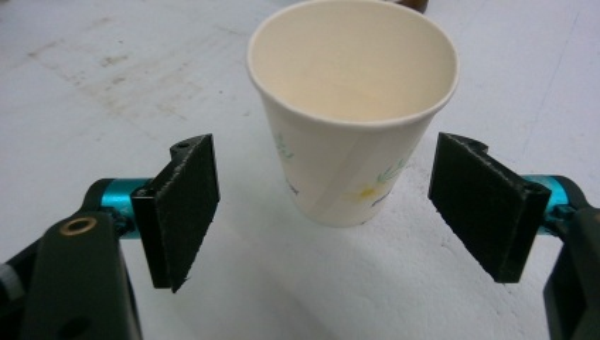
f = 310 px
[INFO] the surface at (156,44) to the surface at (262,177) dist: 174 millimeters
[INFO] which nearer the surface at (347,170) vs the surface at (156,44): The surface at (347,170)
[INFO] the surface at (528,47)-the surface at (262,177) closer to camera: The surface at (262,177)
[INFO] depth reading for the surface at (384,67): 129 millimeters
